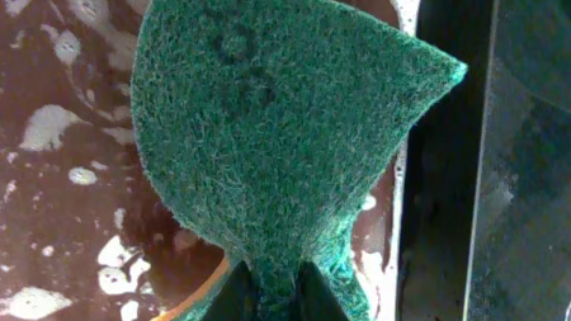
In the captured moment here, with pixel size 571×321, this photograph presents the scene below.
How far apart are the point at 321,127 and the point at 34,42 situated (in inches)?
3.50

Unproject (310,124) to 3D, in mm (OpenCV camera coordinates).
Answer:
(5, -7, 82)

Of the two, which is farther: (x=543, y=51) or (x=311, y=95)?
(x=543, y=51)

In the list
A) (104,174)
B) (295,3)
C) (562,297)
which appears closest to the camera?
(295,3)

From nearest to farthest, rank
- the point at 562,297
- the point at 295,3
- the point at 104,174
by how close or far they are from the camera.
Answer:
the point at 295,3
the point at 104,174
the point at 562,297

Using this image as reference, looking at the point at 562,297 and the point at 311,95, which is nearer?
the point at 311,95

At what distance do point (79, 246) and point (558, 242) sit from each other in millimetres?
175

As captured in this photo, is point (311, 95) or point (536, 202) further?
point (536, 202)

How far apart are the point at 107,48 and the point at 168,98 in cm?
4.8

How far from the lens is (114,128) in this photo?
123mm

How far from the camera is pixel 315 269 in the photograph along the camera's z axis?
8.8 centimetres

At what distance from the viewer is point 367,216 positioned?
5.54 inches

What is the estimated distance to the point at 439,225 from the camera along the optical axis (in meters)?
0.128

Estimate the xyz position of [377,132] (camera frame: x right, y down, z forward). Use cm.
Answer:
(1.9, -0.6, 8.5)

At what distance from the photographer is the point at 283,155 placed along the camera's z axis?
0.082m

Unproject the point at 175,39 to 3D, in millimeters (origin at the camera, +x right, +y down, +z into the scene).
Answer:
(-22, -24, 81)

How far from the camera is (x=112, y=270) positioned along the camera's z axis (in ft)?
0.430

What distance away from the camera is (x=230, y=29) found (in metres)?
0.079

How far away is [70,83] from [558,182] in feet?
0.574

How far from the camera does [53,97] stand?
0.118 m

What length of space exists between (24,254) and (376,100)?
0.375 ft

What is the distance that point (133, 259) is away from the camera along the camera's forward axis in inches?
5.19

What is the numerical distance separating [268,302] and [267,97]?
1.57 inches
